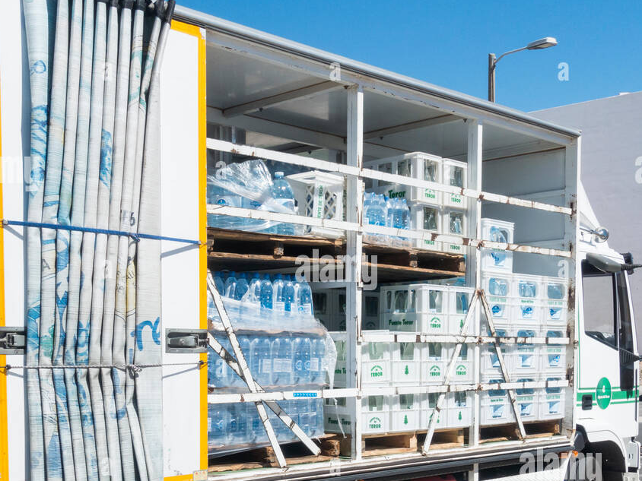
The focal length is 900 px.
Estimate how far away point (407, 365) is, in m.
6.262
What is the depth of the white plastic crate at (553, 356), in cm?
751.6
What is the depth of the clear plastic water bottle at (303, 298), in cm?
587.9
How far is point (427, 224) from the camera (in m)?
6.703
